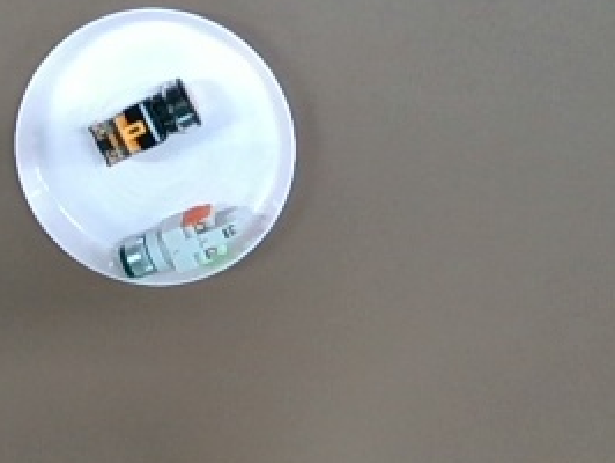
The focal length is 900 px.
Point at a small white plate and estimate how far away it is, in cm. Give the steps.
Pixel: (54, 195)
Edge pixels: (15, 148), (297, 148)
Size in pixels = 297 − 15 = 282 px
Real size ≈ 18.5 cm
Depth = focal length × real size ÷ size in pixels = 900 × 18.5 ÷ 282 = 59.0 cm
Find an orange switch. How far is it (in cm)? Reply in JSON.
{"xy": [146, 126], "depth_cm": 56.0}
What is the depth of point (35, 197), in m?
0.598
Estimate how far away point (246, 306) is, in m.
0.626
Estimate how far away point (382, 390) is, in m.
0.634
